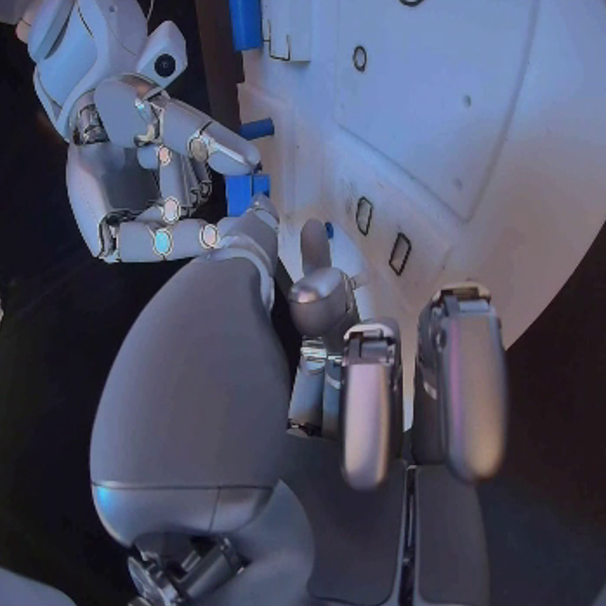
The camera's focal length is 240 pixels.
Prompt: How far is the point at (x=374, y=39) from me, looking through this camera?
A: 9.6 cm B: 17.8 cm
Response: A: 9.6 cm

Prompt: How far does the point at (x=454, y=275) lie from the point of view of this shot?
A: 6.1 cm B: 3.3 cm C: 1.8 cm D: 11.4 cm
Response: D: 11.4 cm

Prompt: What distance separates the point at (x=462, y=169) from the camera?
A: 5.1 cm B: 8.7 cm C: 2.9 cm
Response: B: 8.7 cm

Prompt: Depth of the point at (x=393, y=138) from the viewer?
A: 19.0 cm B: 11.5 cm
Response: B: 11.5 cm

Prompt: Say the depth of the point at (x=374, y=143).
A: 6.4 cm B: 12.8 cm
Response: B: 12.8 cm

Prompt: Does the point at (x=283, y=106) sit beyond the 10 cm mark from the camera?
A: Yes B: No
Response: A: Yes

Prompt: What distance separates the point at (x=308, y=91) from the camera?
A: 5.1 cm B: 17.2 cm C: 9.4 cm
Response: B: 17.2 cm

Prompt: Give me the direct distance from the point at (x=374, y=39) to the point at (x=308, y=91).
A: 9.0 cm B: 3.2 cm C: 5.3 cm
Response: A: 9.0 cm

